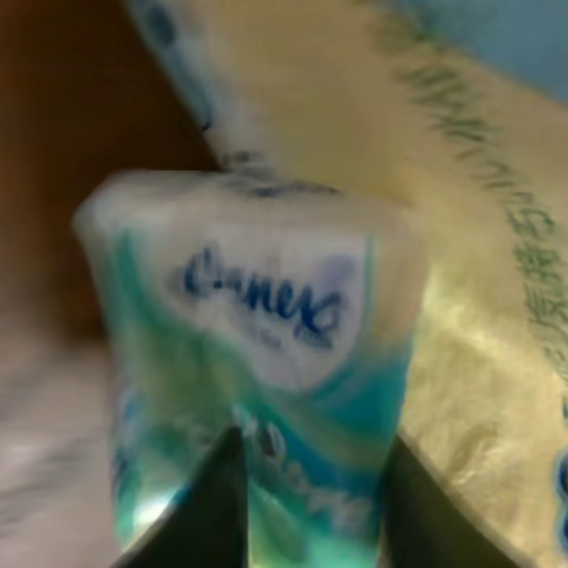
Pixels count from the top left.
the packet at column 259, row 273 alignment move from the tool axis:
Left: 0.6 cm / up: 3.6 cm
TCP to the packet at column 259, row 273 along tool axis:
0.8 cm
